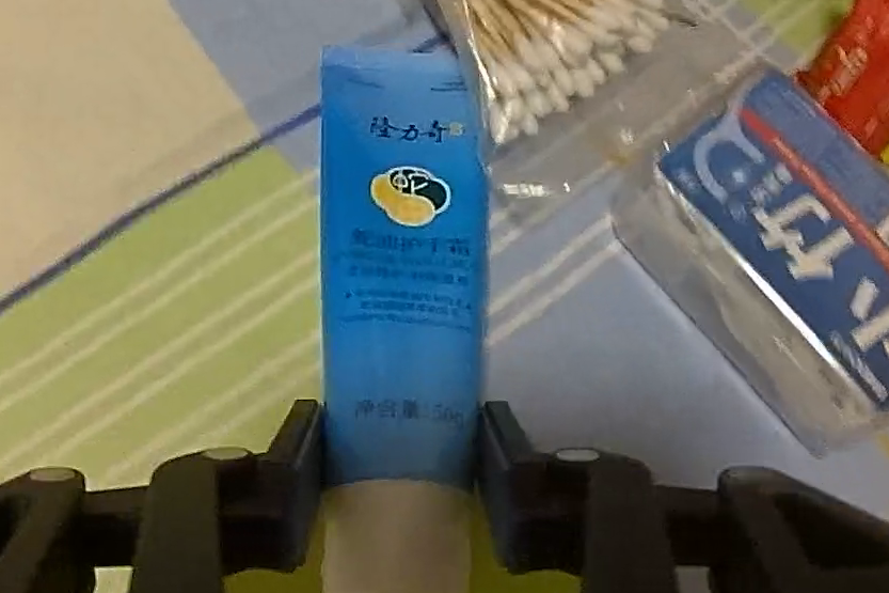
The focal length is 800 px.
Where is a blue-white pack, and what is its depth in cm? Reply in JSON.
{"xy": [763, 219], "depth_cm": 15.9}
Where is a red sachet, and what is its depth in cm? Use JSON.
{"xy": [870, 75], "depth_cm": 17.9}
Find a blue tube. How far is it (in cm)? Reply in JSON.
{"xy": [431, 296], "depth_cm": 14.8}
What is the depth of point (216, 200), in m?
0.191
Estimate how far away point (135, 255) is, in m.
0.184
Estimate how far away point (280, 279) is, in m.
0.183
